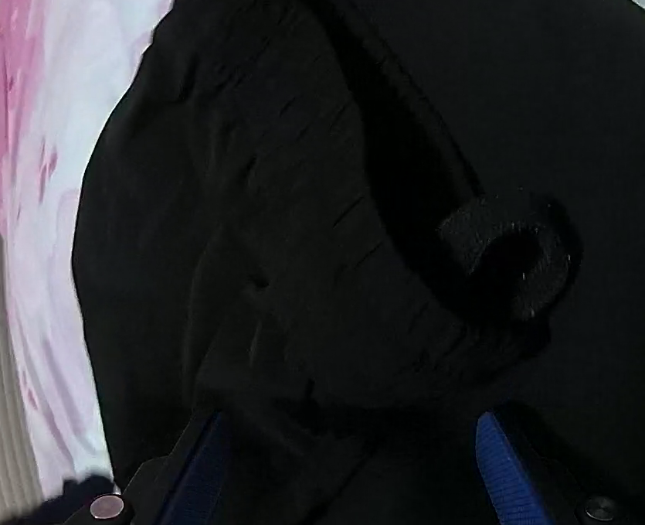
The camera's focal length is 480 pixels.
Kindly provide the distance between pixel [294, 162] and pixel [523, 28]. Answer in cm. Number only.
Answer: 6.9
If I'm looking through this camera, how far away is pixel [368, 217]? Answer in cm. Number only.
Answer: 11.2
Now find how far pixel [368, 217] is from pixel [347, 138]. Answer in cm. Number only.
Answer: 2.2
Depth reading at pixel [72, 121]? Answer in cm. Number only.
Answer: 33.7
I want to know how far pixel [455, 448] is from the camera. Answer in cm. Number only.
Answer: 11.2
Is it pixel [523, 28] or pixel [347, 138] that's farther from the camera?
Answer: pixel [347, 138]
